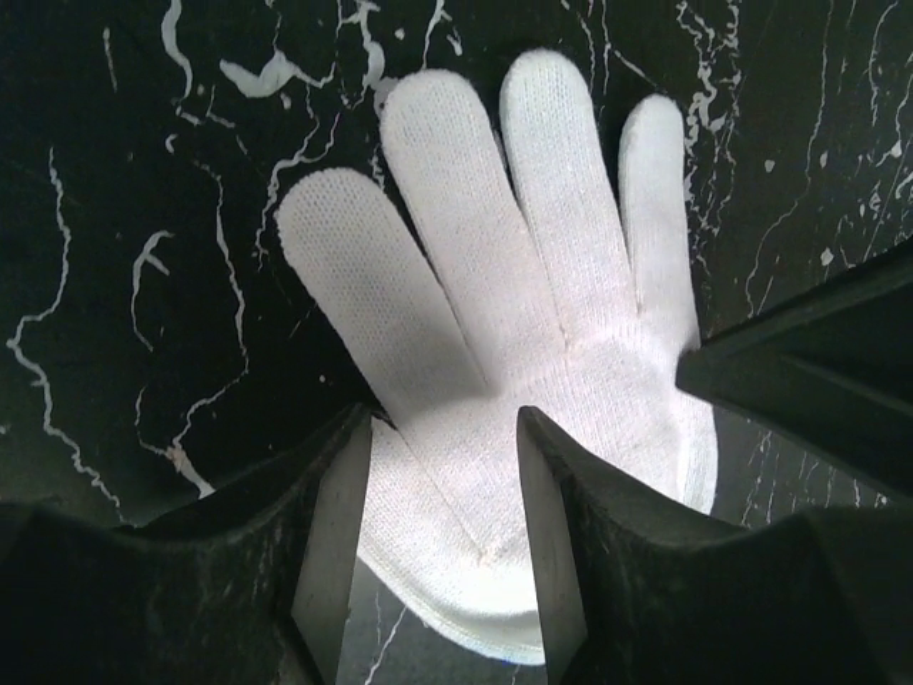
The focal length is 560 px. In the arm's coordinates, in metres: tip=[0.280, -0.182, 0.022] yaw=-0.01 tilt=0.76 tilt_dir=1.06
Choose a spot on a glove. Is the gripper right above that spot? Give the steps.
Glove: pixel (547, 303)
Going straight down, the gripper lands at: (433, 410)
Error right in the picture ≈ 0.034 m
Error up in the picture ≈ 0.028 m
Picture right, in the arm's axes = (cos(yaw), sin(yaw)) = (cos(-0.01), sin(-0.01)) = (1.000, -0.010)
Picture up, in the arm's axes = (-sin(yaw), cos(yaw)) = (0.010, 1.000)
Move = error right × picture right + error up × picture up = 0.034 × (1.000, -0.010) + 0.028 × (0.010, 1.000) = (0.034, 0.028) m
Target = tip + move = (0.280, -0.182) + (0.034, 0.028) = (0.314, -0.154) m
Distance to move = √(0.034² + 0.028²) = 0.044 m
Lined up (within 0.02 m)? 0.044 ≥ 0.02, so no
